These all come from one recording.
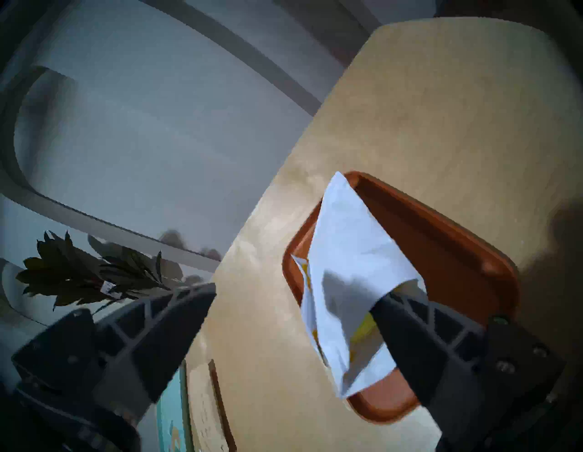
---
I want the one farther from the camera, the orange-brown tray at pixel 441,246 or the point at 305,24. the point at 305,24
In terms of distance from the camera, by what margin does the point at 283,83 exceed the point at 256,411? around 43.8 inches
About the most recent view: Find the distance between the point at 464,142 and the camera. around 7.4 inches
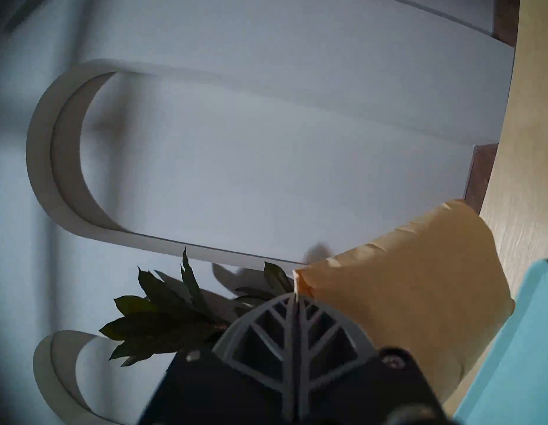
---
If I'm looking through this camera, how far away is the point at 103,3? around 44.6 inches
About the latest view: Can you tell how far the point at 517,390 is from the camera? around 8.4 inches
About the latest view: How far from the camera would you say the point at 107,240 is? around 51.1 inches
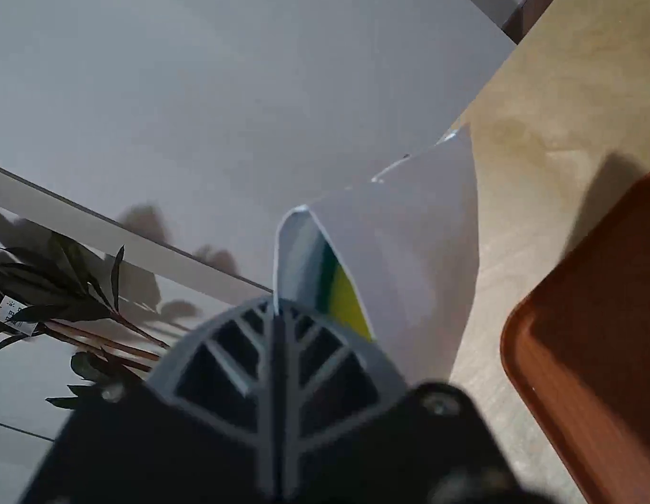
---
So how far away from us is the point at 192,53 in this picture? around 52.5 inches
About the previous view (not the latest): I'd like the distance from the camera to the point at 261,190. around 55.9 inches
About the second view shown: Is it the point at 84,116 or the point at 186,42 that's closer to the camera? the point at 186,42
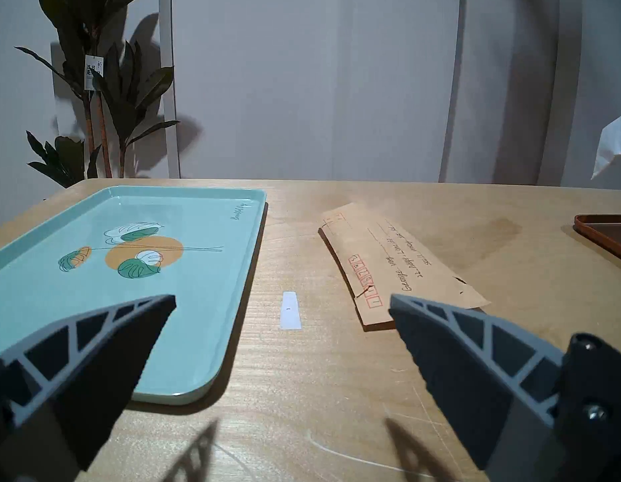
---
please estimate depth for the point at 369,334 around 8.9 inches
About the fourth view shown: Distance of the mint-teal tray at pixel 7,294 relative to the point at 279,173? around 58.3 inches
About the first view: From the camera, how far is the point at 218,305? around 18.3 inches
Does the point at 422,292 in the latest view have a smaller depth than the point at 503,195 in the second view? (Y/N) Y
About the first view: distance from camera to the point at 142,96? around 39.4 inches
